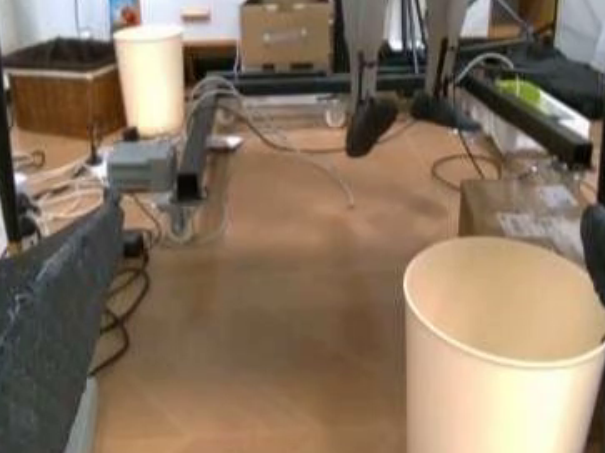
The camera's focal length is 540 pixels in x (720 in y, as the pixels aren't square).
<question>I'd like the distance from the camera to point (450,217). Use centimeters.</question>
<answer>The camera is 137.7 cm from point (450,217).</answer>
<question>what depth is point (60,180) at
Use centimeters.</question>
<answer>Looks like 162.7 cm.</answer>
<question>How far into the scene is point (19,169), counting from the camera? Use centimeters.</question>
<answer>Maybe 169.9 cm.</answer>
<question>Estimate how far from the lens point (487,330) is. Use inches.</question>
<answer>About 28.1 in from the camera.</answer>
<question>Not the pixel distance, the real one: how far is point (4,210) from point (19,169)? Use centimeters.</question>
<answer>Around 71.0 cm, point to point.</answer>
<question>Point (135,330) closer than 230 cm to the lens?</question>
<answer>Yes.</answer>
